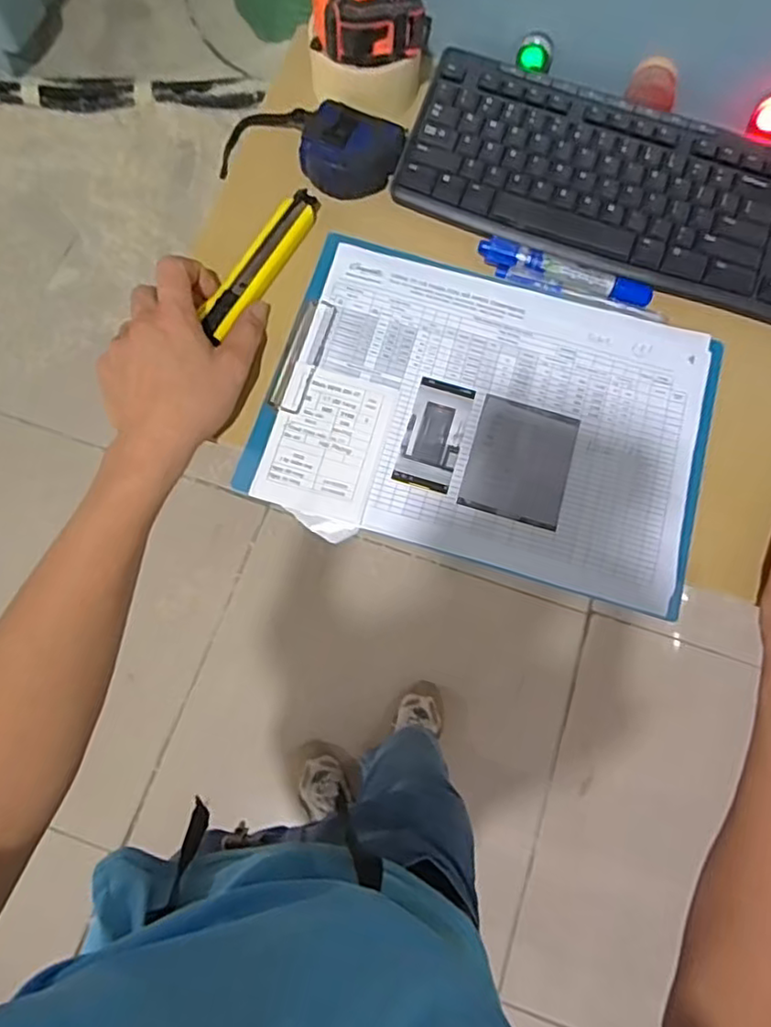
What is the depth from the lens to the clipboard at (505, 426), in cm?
46.8
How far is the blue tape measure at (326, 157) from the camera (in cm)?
51.4
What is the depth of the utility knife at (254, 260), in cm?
49.2
